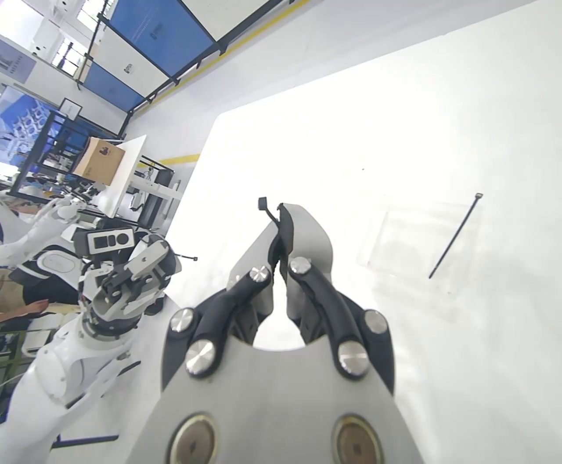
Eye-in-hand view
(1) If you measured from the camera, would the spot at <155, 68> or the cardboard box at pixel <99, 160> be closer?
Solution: cardboard box at pixel <99, 160>
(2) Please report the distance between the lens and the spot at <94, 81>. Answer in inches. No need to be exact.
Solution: 139
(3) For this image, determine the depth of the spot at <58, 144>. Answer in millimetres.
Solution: 3121
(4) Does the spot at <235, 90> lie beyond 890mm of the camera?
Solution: Yes.
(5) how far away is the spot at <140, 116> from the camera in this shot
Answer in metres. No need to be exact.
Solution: 3.71
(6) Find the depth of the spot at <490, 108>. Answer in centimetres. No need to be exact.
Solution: 24
